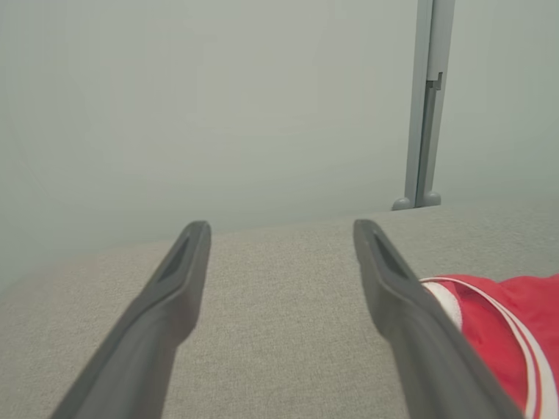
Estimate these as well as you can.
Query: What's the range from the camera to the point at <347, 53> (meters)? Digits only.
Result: 0.653
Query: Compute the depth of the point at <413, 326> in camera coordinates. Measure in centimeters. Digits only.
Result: 7.4
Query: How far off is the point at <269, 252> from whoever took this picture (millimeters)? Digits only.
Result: 424
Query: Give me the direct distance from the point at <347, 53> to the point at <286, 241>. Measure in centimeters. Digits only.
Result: 40.7
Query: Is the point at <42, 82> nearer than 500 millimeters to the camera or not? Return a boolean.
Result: False
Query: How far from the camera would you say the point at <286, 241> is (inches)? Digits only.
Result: 17.4
